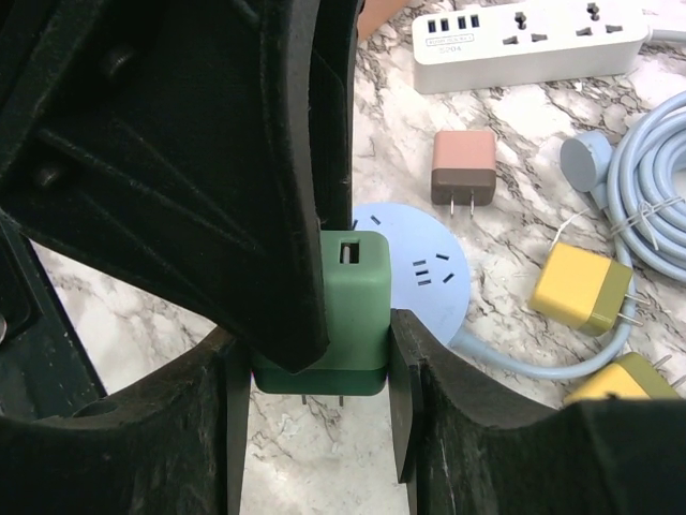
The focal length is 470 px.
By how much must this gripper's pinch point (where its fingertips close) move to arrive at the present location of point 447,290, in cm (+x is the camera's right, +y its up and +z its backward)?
(6.7, 0.0, -12.1)

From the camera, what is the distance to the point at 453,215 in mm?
318

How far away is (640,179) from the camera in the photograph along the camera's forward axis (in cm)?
27.0

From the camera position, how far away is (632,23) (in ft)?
1.033

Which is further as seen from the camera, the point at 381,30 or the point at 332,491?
the point at 381,30

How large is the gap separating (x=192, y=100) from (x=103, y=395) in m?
0.297

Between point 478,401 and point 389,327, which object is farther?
point 389,327

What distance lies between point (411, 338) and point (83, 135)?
81 millimetres

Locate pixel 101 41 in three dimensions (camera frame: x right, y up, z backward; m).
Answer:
(-0.036, 0.032, -0.069)

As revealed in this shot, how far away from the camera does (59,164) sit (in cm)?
8.8

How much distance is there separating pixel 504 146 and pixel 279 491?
0.893ft

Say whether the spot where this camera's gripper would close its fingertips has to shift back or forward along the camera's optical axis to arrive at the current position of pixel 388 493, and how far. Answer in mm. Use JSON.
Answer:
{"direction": "forward", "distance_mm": 113}

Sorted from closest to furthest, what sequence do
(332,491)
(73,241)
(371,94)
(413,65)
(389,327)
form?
(73,241) < (389,327) < (332,491) < (413,65) < (371,94)

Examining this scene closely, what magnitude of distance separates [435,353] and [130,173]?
0.235ft

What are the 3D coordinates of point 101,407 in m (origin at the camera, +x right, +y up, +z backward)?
(-0.039, -0.024, -0.075)

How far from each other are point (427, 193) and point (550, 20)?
152 mm

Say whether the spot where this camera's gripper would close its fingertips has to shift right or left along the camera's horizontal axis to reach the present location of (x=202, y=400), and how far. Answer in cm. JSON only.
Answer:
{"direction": "left", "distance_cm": 2.0}

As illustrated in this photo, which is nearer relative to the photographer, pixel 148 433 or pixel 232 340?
pixel 148 433

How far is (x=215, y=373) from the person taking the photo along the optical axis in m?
0.095

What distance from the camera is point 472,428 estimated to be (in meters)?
0.058

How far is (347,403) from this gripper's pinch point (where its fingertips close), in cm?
15.2

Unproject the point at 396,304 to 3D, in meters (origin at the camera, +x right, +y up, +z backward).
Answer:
(0.031, -0.027, -0.272)

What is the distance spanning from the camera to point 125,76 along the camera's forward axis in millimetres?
79

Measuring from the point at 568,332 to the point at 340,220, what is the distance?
204mm

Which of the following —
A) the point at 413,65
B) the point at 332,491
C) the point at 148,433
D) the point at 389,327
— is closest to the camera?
the point at 148,433

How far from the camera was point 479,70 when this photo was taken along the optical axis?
13.18 inches

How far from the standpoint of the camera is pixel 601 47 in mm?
316
